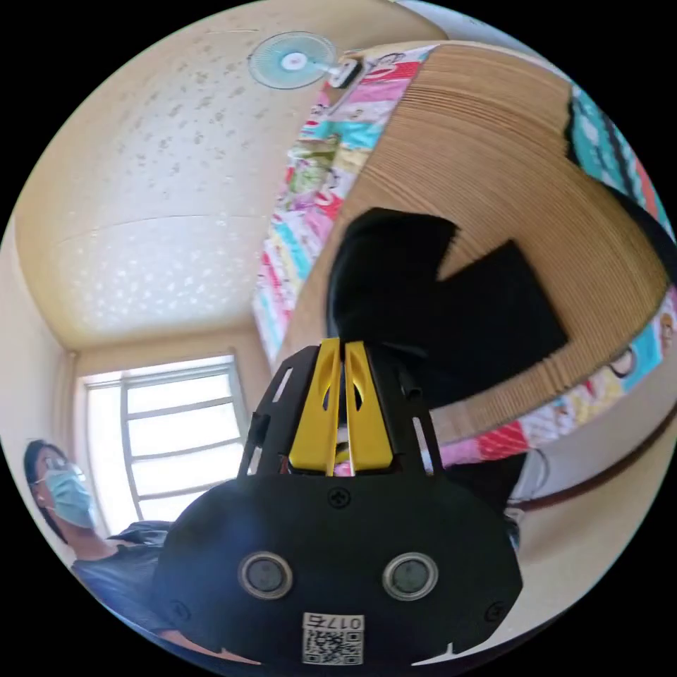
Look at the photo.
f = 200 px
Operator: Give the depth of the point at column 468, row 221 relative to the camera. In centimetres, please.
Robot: 26.7 centimetres
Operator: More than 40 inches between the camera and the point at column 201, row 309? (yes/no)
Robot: yes
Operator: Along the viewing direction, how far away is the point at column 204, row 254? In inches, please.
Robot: 41.6 inches
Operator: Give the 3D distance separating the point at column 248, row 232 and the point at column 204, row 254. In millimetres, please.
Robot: 333 millimetres
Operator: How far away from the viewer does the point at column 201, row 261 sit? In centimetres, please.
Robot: 108.5 centimetres
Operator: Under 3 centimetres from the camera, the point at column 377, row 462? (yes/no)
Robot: no
